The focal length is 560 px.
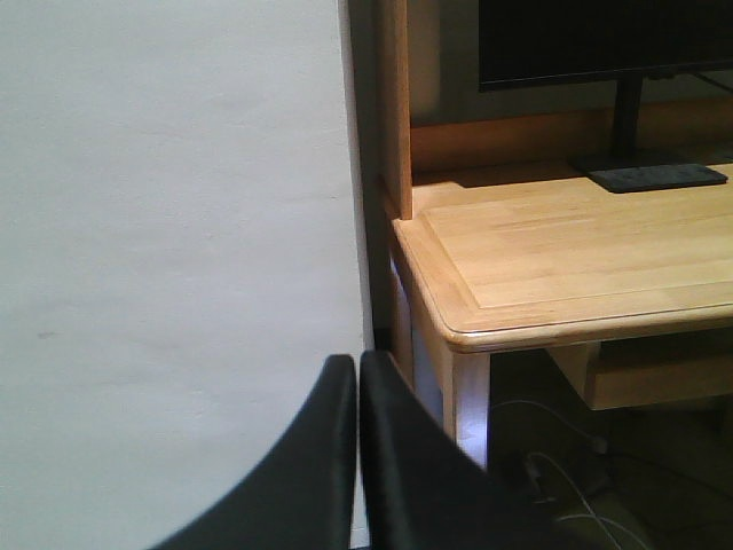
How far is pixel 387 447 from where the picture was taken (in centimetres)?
8.2

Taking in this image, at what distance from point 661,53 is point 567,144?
222 mm

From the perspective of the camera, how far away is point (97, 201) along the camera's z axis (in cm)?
73.9

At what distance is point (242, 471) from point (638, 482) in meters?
0.884

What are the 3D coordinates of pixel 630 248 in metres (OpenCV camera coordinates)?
(0.315, -0.001, 0.652)

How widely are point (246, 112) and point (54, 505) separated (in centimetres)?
72.7

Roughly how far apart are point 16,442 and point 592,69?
3.345ft

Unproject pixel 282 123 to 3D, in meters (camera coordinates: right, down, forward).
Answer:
(-0.091, -0.160, 0.721)

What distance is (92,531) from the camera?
0.965 m

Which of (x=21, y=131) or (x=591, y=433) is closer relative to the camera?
(x=21, y=131)

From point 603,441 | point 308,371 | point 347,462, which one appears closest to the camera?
point 347,462

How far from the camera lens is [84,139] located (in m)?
0.707

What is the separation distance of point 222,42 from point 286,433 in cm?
67.0

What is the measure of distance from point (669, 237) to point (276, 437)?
637mm

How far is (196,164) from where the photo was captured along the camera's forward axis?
733 mm

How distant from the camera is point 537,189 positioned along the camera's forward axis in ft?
2.817

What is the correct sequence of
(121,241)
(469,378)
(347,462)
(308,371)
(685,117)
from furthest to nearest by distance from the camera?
(685,117)
(308,371)
(121,241)
(469,378)
(347,462)

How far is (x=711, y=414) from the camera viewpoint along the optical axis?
1.435 m

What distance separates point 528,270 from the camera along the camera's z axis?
0.620 meters

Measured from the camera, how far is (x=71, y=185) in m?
0.728

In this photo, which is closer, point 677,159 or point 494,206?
point 494,206

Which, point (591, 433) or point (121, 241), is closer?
point (121, 241)

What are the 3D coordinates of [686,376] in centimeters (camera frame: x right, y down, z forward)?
(32.8, 12.6, 56.5)
